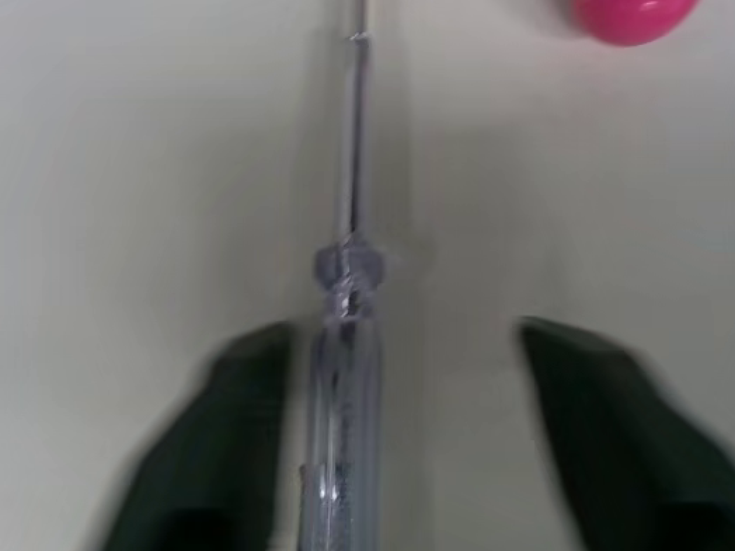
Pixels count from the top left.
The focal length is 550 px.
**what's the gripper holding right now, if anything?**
it doesn't look like it's holding anything.

**Give me the depth of the small screwdriver at pixel 344,480.**
about 9.5 cm

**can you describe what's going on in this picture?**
a screwdriver-like tool with a clear handle and a thin metal shaft lies on a plain pale surface. part of a shiny pink rounded object shows at the top right. two blurry dark gripper fingers reach in from the bottom, one on each side of the tool.

**Estimate how far from the lens point 537,213 is.**
about 10.7 cm

**Kindly provide the distance between point 341,349 and the small screwdriver at pixel 344,480.**
about 2.3 cm

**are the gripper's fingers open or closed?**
open

**So how far away from us is point 650,9 in this picture?**
about 9.7 cm

